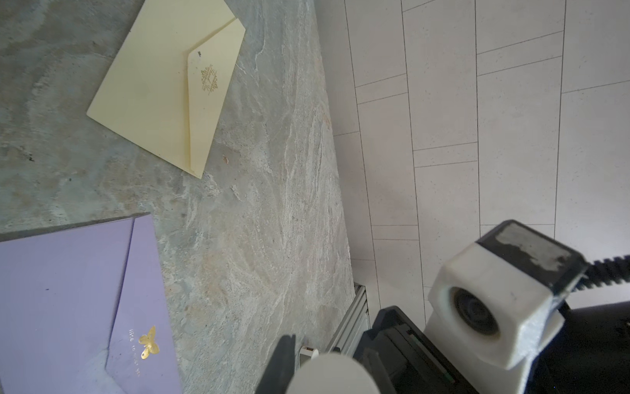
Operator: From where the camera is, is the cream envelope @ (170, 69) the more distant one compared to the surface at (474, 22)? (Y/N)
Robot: N
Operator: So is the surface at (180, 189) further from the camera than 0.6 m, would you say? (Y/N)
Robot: N
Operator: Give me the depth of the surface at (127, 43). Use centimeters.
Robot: 24.3 cm
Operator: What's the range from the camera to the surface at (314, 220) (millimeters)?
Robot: 529 mm
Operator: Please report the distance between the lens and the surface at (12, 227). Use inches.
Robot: 7.0 in
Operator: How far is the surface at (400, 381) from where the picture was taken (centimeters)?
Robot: 13.5 cm
